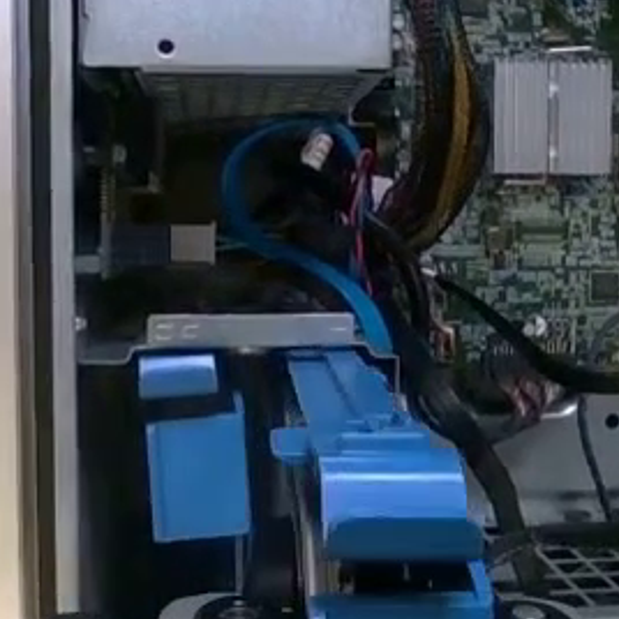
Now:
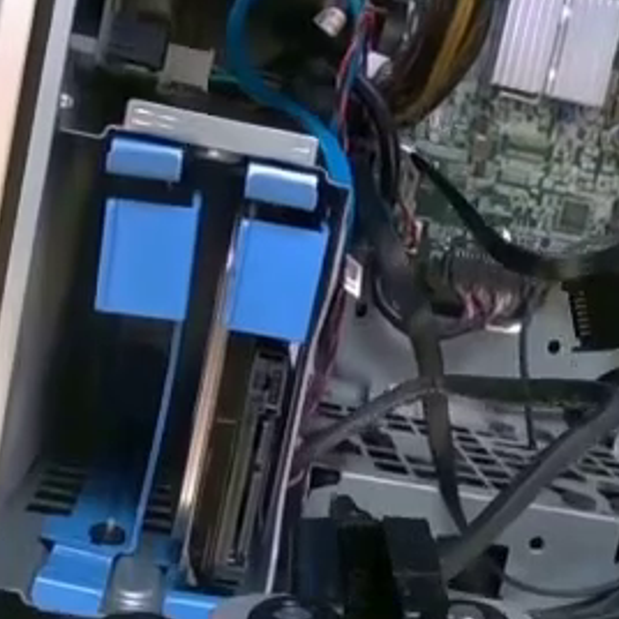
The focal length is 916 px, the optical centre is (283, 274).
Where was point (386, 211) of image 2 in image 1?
[424, 344]
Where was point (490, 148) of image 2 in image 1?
[506, 238]
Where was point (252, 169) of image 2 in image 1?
[292, 360]
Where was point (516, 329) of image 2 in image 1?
[571, 410]
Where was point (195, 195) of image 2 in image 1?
[234, 396]
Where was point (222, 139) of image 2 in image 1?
[252, 335]
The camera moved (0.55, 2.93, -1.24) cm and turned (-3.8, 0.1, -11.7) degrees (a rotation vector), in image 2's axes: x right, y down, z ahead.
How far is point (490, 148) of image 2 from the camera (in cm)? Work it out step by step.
Same point in image 1: (506, 238)
Lens distortion: small
Corrected for the turn = (506, 238) rotated by (3.8, -0.1, 11.7) degrees = (514, 223)
Parallax in y = 223 − 148 = 75 px
Pixels from centre = 223 − 274 = -51 px
Depth = (focal length × move down − pixels from centre × move ahead) ÷ parallax = (916 × 2.93 − (-51) × (-1.24)) ÷ 75 = (2683.88 − 63.24) ÷ 75 = 2620.64 ÷ 75 = 34.9 cm
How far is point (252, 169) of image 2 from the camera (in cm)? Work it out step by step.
Same point in image 1: (292, 360)
Lens distortion: small
Corrected for the turn = (292, 360) rotated by (3.8, -0.1, 11.7) degrees = (279, 299)
Parallax in y = 299 − 169 = 130 px
Pixels from centre = 299 − 274 = 25 px
Depth = (focal length × move down − pixels from centre × move ahead) ÷ parallax = (916 × 2.93 − 25 × (-1.24)) ÷ 130 = (2683.88 − (-31)) ÷ 130 = 2714.88 ÷ 130 = 20.9 cm
